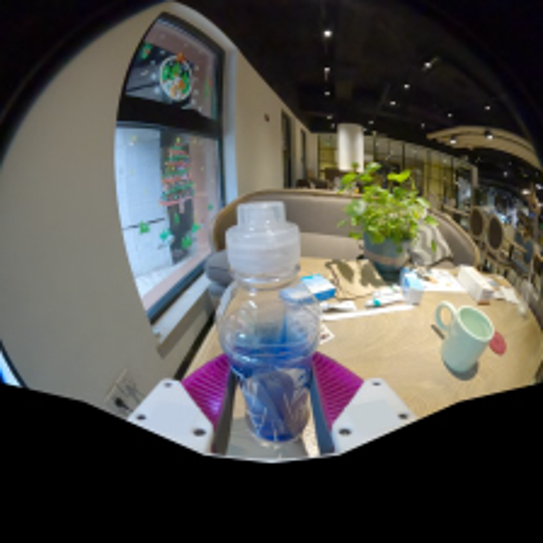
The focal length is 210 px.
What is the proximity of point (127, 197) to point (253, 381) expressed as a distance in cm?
100.4

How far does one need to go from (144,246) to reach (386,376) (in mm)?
1102

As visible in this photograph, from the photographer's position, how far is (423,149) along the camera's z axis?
14.063 feet

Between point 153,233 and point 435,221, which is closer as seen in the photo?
point 435,221

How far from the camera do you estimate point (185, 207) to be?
4.130 ft

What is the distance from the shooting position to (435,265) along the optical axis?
3.559ft

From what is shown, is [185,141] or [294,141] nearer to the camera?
[185,141]

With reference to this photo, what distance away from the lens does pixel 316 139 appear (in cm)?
522.4

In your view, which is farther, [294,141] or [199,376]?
[294,141]

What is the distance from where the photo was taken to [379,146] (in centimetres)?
484.4

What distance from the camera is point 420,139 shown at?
3873 millimetres

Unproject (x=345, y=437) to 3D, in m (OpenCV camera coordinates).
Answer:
(0.027, 0.062, 0.056)

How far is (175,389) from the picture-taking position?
0.086 metres

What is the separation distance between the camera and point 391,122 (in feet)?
12.827

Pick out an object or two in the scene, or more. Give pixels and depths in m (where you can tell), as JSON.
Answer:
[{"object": "window", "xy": [170, 170]}, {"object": "potted plant", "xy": [384, 212], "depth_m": 0.451}, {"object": "water bottle", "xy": [265, 328]}, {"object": "table", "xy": [401, 364], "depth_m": 0.269}]

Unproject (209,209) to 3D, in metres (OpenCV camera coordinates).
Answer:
(-0.501, -0.481, 1.585)

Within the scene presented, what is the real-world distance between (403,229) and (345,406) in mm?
491

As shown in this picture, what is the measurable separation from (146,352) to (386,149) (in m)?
6.868
